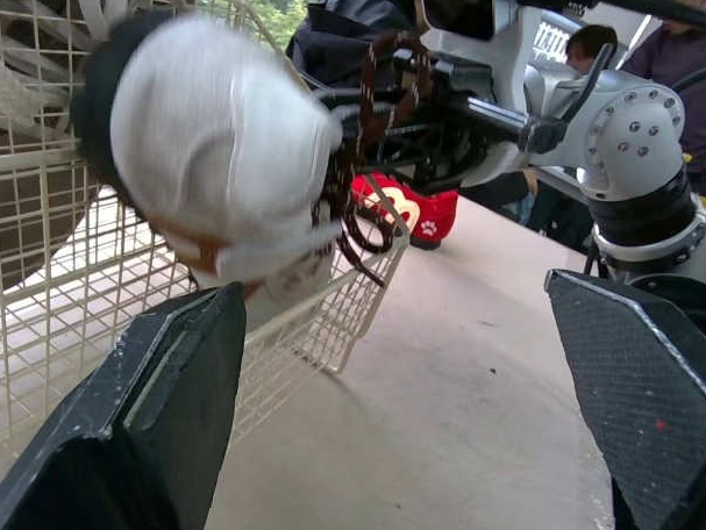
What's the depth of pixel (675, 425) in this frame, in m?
0.063 metres.
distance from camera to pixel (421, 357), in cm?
34.6 centimetres.
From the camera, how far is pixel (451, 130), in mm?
197 millimetres.
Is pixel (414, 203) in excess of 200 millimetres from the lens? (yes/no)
Yes.
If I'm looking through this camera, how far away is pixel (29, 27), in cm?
15.9 centimetres.
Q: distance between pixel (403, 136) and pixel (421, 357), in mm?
202 millimetres.
